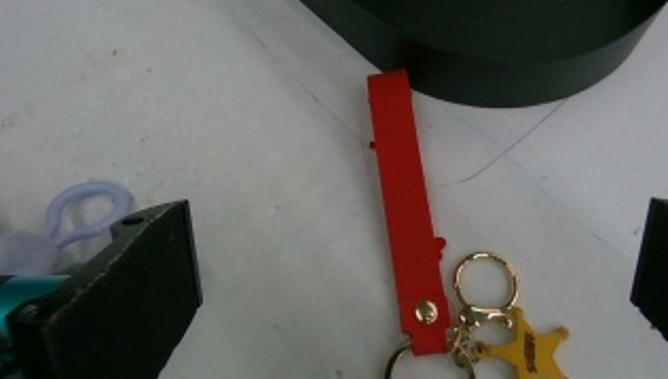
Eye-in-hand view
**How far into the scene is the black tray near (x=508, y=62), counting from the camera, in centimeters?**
Approximately 16.3 cm

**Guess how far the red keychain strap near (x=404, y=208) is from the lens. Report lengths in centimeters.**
Approximately 16.3 cm

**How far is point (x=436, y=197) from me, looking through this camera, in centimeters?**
Approximately 17.3 cm

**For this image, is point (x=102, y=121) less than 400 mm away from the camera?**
Yes

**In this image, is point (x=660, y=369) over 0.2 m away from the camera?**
No

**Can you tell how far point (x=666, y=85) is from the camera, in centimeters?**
Approximately 18.5 cm

